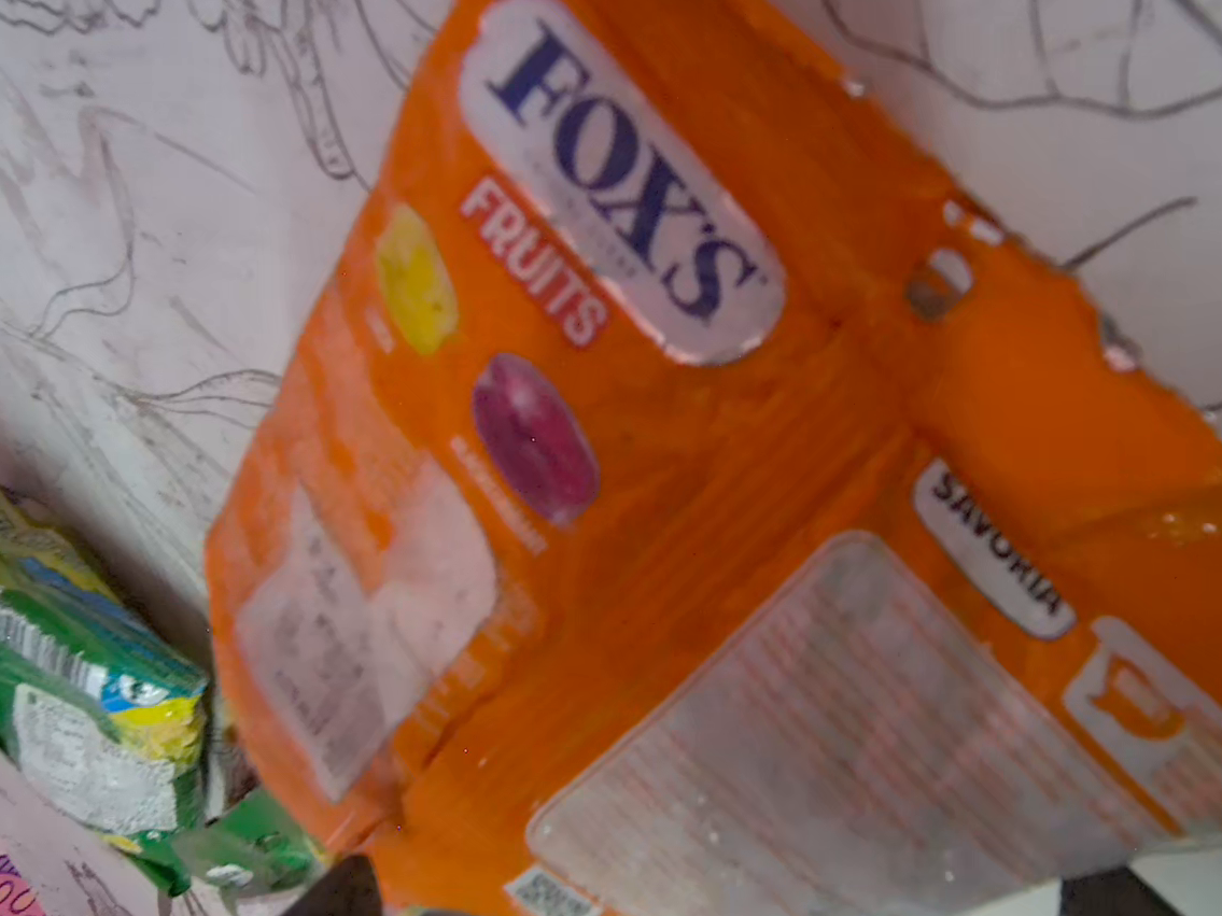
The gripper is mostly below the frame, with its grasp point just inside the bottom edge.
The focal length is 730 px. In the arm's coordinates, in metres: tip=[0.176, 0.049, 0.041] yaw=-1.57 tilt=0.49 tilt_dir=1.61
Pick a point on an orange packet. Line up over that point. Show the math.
Orange packet: at (713, 412)
Spot straight below the gripper: (710, 896)
Error right in the image ≈ -0.004 m
Error up in the image ≈ 0.060 m
Image right, in the arm's axes = (cos(yaw), sin(yaw)) = (cos(-1.57), sin(-1.57)) = (0.001, -1.000)
Image up, in the arm's axes = (-sin(yaw), cos(yaw)) = (1.000, 0.001)
Move = error right × image right + error up × image up = -0.004 × (0.001, -1.000) + 0.060 × (1.000, 0.001) = (0.060, 0.004) m
Target = tip + move = (0.176, 0.049) + (0.060, 0.004) = (0.236, 0.053) m
Length of the move = √(0.060² + 0.004²) = 0.060 m
Lined up to begin with (within 0.02 m)? 0.060 ≥ 0.02, so no
